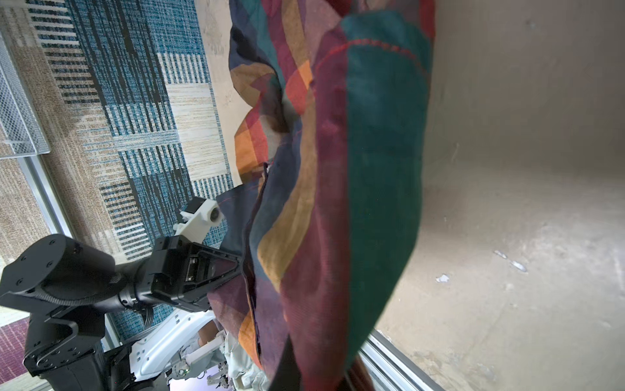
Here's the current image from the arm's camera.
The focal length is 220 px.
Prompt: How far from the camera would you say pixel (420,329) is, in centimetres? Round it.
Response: approx. 20 centimetres

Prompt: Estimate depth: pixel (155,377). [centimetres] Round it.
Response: approx. 41 centimetres

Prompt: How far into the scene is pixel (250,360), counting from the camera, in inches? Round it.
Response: approx. 28 inches

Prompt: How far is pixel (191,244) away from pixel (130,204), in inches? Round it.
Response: approx. 18 inches

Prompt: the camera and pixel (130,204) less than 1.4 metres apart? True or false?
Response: true

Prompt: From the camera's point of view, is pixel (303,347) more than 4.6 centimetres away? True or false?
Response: true

